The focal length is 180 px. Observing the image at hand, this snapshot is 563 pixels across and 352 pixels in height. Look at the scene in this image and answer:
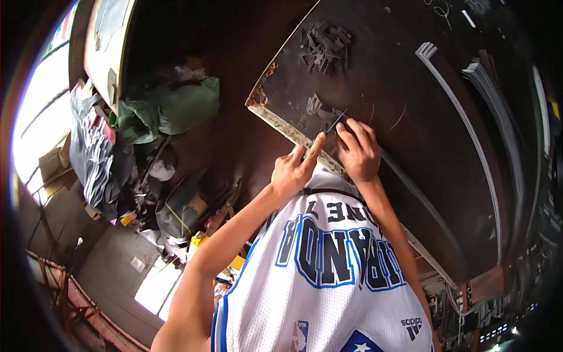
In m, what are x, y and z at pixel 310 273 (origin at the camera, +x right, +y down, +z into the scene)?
(0.024, 0.118, 0.196)

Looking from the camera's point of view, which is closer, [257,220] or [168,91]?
[257,220]

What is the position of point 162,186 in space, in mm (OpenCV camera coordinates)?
(-2116, 158, 2418)

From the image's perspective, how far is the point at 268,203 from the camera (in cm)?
37.2

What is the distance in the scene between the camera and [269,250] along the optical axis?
0.236 metres

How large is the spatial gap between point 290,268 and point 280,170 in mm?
220

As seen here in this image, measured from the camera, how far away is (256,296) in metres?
0.162

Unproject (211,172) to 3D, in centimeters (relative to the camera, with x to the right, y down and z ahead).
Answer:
(-89.2, -4.6, 187.9)

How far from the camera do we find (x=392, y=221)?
0.325 meters

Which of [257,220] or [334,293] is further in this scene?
[257,220]

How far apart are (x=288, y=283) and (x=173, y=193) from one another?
1.753 meters

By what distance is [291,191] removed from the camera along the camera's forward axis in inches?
14.48

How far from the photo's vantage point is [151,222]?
2115mm

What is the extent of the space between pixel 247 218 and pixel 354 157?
237mm

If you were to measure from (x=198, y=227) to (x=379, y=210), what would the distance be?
1536mm

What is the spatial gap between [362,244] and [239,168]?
5.584 feet

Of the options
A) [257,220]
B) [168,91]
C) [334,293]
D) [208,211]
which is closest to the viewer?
[334,293]

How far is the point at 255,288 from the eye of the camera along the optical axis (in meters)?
0.170

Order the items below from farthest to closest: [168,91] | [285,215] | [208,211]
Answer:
[208,211], [168,91], [285,215]

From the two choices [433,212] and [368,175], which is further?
[433,212]

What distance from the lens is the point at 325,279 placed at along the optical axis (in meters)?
0.190

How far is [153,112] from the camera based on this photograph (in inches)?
32.96

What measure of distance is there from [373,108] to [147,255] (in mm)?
3527
